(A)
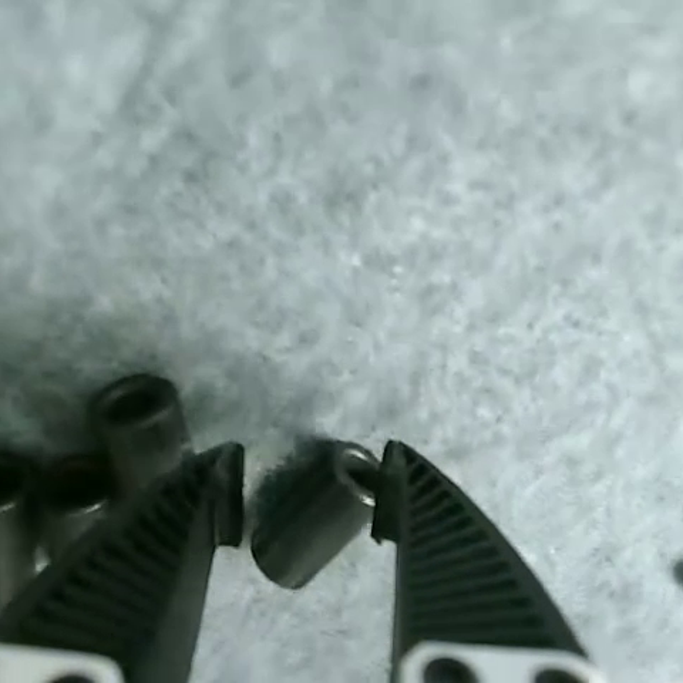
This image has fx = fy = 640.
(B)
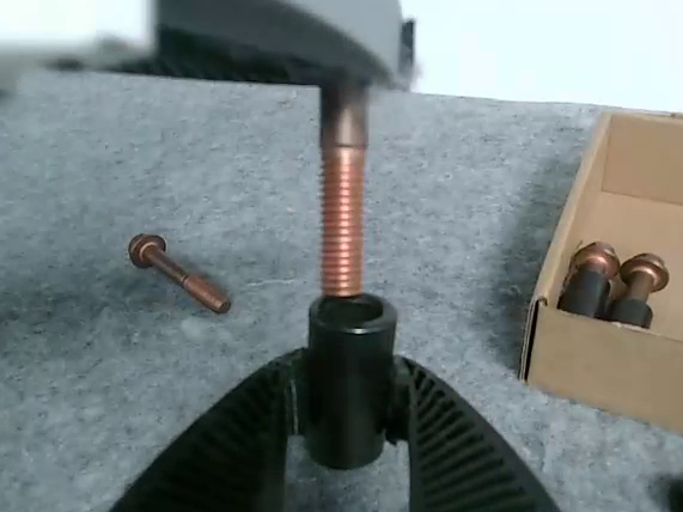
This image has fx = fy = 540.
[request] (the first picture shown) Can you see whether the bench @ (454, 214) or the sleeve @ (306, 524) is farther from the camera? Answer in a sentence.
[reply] The sleeve is farther.
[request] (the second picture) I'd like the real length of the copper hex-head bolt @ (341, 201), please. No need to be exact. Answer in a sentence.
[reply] It comes to about 4 cm.
